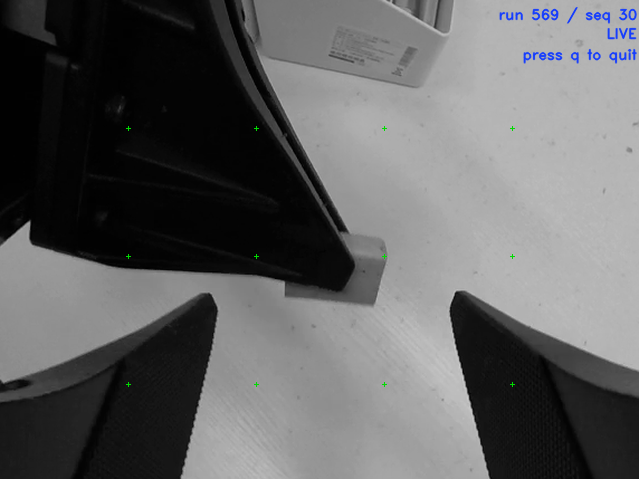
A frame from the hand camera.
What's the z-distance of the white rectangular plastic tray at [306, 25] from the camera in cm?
32.3cm
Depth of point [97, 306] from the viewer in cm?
33.1cm
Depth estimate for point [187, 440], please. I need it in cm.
12.4cm
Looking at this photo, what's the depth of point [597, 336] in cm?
33.6cm
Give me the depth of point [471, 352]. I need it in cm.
12.7cm
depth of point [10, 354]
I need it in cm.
32.2cm
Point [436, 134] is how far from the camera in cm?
36.7cm
